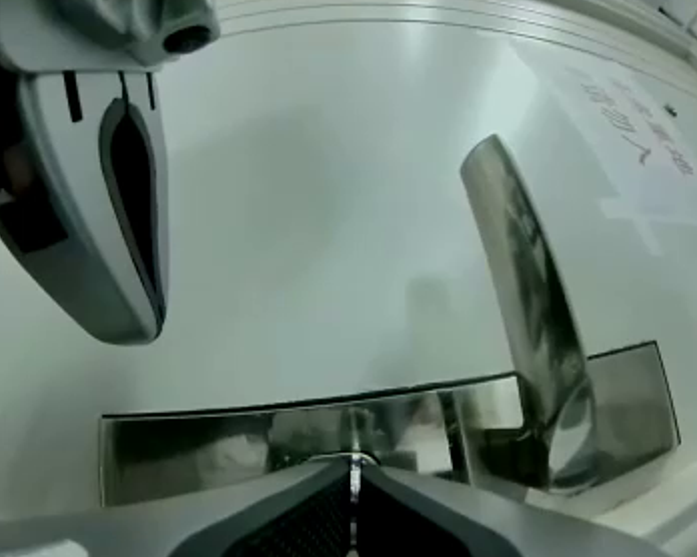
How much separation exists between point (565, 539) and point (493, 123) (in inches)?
11.12

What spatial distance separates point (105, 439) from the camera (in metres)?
0.12

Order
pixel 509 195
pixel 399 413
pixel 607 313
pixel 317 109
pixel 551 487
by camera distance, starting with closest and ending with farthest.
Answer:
1. pixel 551 487
2. pixel 509 195
3. pixel 399 413
4. pixel 607 313
5. pixel 317 109

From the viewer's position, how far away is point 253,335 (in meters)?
0.15

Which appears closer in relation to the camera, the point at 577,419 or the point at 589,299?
the point at 577,419

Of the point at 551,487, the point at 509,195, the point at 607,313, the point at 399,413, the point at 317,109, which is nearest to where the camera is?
the point at 551,487

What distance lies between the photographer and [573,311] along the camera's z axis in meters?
0.15

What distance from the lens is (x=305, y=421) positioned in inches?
5.02

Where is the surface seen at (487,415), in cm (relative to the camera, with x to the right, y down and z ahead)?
(6.4, 6.2, 12.1)

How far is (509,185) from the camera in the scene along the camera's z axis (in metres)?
0.10

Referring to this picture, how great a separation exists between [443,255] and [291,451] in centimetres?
13.4

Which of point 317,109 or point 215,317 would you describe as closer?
point 215,317

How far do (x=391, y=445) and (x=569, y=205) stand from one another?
0.688ft

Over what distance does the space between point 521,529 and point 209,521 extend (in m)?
0.08

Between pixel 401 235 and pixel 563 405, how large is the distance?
5.07 inches

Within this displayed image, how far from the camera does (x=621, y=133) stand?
0.24m

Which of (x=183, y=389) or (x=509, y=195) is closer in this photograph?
(x=509, y=195)

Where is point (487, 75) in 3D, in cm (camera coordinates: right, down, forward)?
(14.2, -21.9, 27.4)

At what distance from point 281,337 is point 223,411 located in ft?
0.16

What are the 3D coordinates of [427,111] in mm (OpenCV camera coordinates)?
(65, -143, 238)

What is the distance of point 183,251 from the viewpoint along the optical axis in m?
0.18

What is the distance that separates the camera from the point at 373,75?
267 mm

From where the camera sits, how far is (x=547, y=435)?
74 millimetres
